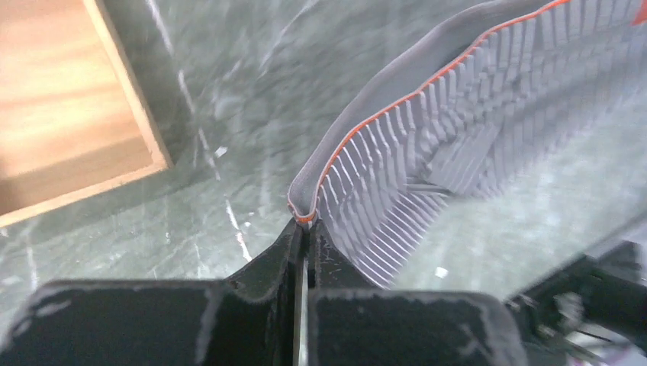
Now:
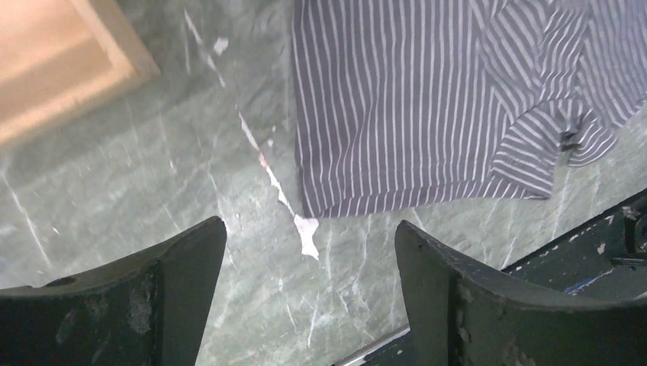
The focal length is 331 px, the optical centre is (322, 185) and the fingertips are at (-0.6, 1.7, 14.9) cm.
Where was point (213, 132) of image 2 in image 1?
[204, 212]
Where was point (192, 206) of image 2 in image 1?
[176, 271]
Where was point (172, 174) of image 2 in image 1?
[165, 242]
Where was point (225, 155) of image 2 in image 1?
[210, 231]
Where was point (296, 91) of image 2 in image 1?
[271, 189]
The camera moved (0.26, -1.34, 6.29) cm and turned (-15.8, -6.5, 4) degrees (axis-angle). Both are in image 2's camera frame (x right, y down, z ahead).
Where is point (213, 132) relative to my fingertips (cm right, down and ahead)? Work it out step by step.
Match in image 1: (204, 212)
Lens distortion: small
Without the rotation = (204, 212) rotated by (15.8, 6.5, -4) degrees = (243, 127)
Disparity in x = 243 - 213 = 30 px
Pixels from centre = 243 - 322 = -79 px
Depth = (focal length * move right - pixels from centre * move ahead) / disparity = (331 * 0.26 - (-79) * 6.29) / 30 = (86.06 - (-496.91)) / 30 = 582.97 / 30 = 19.4 cm
Right of the camera = (x - centre x) * depth / focal length = (213 - 322) * 19.4 / 331 = -6.4 cm
Down from the camera = (y - centre y) * depth / focal length = (132 - 185) * 19.4 / 331 = -3.1 cm
Offset = (right, down, depth) - fingertips = (-6.4, -3.1, 19.4) - (-0.6, 1.7, 14.9) = (-5.8, -4.8, 4.5) cm
Between the fingers? no
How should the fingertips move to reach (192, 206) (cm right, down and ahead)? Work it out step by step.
Match in image 1: (176, 271)
Lens distortion: small
Without the rotation = (176, 271) rotated by (15.8, 6.5, -4) degrees = (226, 184)
Disparity in x = 226 - 192 = 34 px
Pixels from centre = 226 - 322 = -96 px
Depth = (focal length * move right - pixels from centre * move ahead) / disparity = (331 * 0.26 - (-96) * 6.29) / 34 = (86.06 - (-603.84)) / 34 = 689.9 / 34 = 20.3 cm
Right of the camera = (x - centre x) * depth / focal length = (192 - 322) * 20.3 / 331 = -8.0 cm
Down from the camera = (y - centre y) * depth / focal length = (206 - 185) * 20.3 / 331 = 1.3 cm
Offset = (right, down, depth) - fingertips = (-8.0, 1.3, 20.3) - (-0.6, 1.7, 14.9) = (-7.4, -0.4, 5.4) cm
Between the fingers? no
